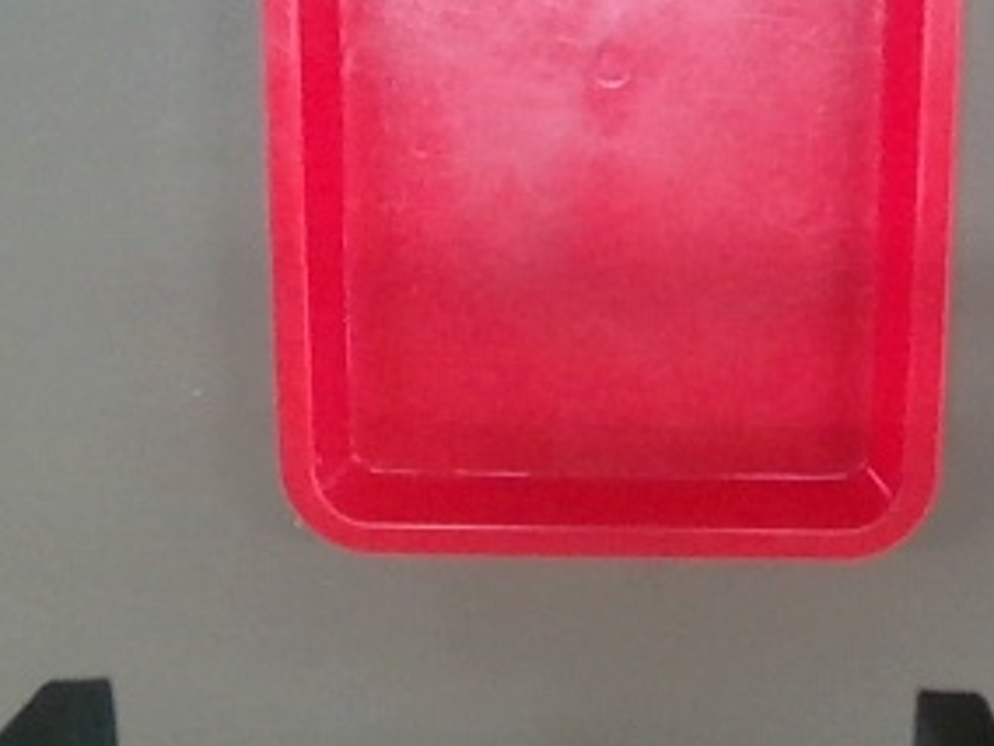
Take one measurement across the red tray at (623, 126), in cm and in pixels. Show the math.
Real size: about 26.3 cm
Opposite edges: (271, 126), (953, 126)
Size in pixels = 953 - 271 = 682 px
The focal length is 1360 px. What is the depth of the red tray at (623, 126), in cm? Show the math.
Distance from the camera = focal length * real size / size in pixels = 1360 * 26.3 / 682 = 52.4 cm
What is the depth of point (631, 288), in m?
0.561
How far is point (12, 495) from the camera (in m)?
0.582
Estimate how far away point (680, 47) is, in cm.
54.4
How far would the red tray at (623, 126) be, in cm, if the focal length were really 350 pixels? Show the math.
Distance from the camera = focal length * real size / size in pixels = 350 * 26.3 / 682 = 13.5 cm
